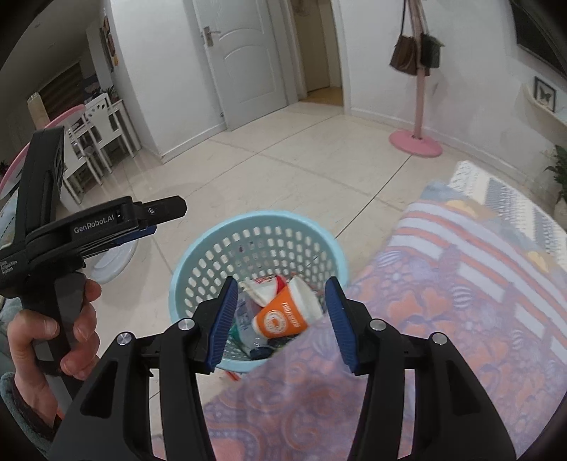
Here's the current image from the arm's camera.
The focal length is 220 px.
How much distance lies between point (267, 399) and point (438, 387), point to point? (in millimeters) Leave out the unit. 142
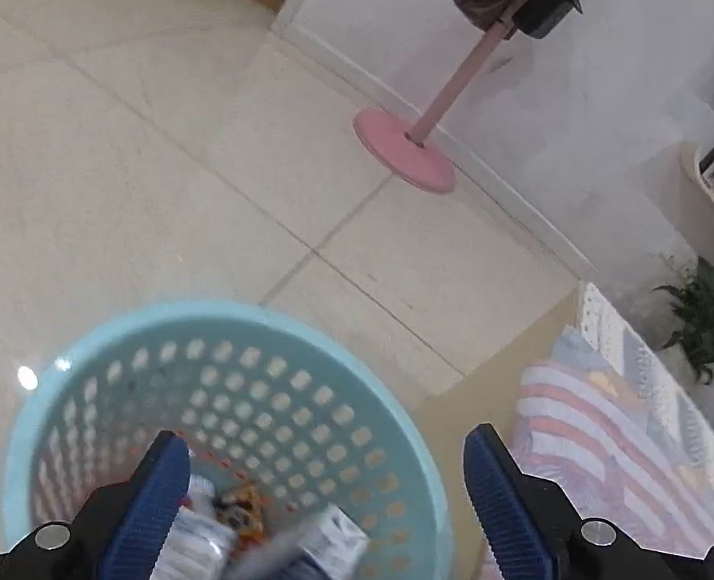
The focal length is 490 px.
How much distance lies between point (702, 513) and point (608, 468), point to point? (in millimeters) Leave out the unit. 207
